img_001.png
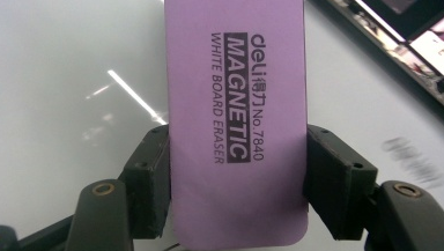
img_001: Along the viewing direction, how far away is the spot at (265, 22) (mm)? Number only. 83
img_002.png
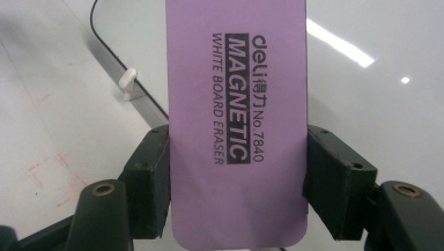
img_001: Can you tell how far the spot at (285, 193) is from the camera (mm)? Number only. 89
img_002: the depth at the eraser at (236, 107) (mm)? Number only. 90
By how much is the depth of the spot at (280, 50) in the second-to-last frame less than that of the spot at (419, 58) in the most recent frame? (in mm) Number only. 62
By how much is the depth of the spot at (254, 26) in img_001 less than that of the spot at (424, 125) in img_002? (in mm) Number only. 58
